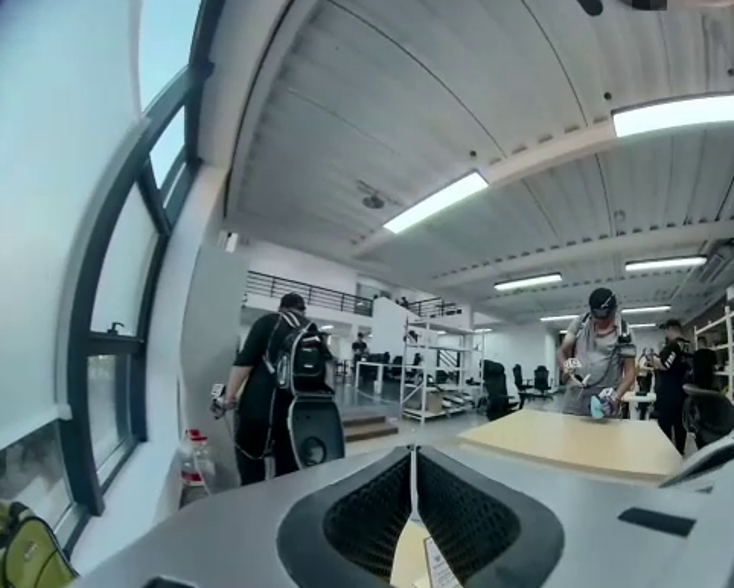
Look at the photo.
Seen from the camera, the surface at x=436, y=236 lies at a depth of 3.14 m.
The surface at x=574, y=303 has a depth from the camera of 4.08 m.
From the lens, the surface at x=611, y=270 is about 2.65 m away.
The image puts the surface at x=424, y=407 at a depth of 3.39 m.
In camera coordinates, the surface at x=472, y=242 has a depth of 3.12 m.
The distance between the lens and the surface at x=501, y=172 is 1.69 m.
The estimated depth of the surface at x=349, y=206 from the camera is 2.79 m.
